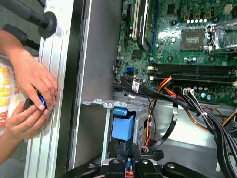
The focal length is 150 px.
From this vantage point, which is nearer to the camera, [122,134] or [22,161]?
[122,134]

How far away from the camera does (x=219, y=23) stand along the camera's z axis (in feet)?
0.880

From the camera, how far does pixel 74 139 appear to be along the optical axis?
203mm

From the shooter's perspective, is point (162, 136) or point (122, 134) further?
point (162, 136)

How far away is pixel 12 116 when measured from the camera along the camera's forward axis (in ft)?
1.321

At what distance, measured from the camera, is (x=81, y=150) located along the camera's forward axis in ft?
0.807

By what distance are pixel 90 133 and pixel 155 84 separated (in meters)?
0.164

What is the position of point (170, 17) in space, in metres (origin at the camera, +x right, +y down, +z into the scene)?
(0.109, -0.153, 0.304)

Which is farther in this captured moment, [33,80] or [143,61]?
[33,80]

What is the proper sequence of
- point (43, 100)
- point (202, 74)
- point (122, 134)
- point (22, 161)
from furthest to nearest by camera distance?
point (22, 161) → point (43, 100) → point (202, 74) → point (122, 134)

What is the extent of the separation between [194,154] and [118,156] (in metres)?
0.238

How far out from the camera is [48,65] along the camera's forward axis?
1.492 ft

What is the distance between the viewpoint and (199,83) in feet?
0.894

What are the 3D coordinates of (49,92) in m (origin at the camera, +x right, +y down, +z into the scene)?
(-0.193, 0.005, 0.413)

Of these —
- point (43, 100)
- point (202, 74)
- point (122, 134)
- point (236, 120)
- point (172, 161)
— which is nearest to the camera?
point (122, 134)

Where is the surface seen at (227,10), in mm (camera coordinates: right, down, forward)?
(196, -143, 260)

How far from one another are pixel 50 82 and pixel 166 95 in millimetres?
329

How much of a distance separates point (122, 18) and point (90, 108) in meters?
0.220

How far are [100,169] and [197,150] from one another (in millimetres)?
261

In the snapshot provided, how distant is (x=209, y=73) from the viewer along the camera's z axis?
0.882 feet

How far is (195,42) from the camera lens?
0.283 meters

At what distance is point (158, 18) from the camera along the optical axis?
1.029 feet

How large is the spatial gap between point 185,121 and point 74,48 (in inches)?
9.99
